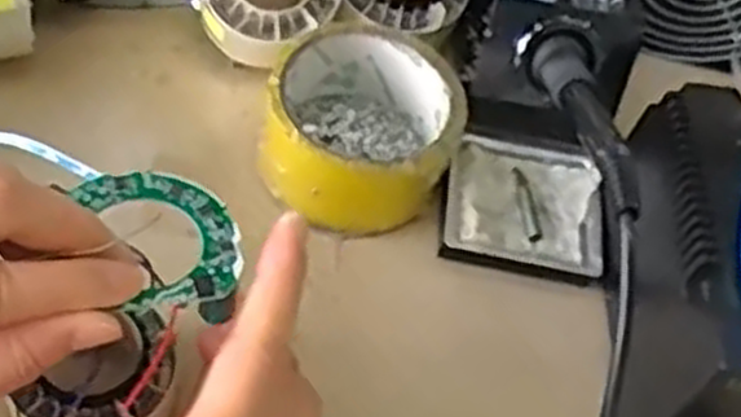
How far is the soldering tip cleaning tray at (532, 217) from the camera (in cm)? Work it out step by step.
Opposite edges: (445, 192), (603, 222)
True span ~ 7.2 cm
Span in the image = sqrt((603 - 445)**2 + (222 - 192)**2) = 161 px
Focal length ~ 1020 px
Depth = focal length * true span / span in the image = 1020 * 7.2 / 161 = 45.6 cm
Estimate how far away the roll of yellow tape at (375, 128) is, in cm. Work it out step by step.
Opposite edges: (362, 23), (362, 236)
True span ~ 9.7 cm
Span in the image = 236 - 23 = 213 px
Depth = focal length * true span / span in the image = 1020 * 9.7 / 213 = 46.5 cm
